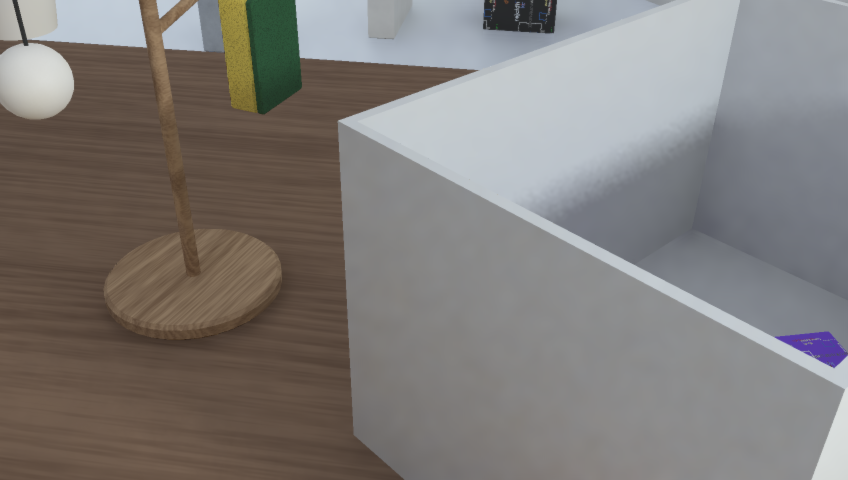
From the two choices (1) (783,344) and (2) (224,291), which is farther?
(2) (224,291)

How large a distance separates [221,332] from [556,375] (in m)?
0.329

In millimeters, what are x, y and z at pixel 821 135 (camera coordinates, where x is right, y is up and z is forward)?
(294, 77, 635)

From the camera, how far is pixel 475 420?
0.435 metres

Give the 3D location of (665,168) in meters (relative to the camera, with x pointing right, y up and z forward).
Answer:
(0.190, 0.056, 0.674)

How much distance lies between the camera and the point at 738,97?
0.675 meters

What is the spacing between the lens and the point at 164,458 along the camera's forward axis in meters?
0.531

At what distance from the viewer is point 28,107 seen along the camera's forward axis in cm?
47.5

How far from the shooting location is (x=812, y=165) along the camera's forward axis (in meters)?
0.649

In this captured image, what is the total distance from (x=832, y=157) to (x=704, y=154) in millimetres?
104

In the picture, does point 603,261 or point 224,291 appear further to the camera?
point 224,291

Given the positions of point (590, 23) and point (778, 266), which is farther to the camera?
point (590, 23)

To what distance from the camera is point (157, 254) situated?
2.277ft

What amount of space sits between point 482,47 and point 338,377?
2931 millimetres

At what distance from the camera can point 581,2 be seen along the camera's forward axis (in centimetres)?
386.8

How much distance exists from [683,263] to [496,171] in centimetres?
25.8

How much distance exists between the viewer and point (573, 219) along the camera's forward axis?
61.1 cm
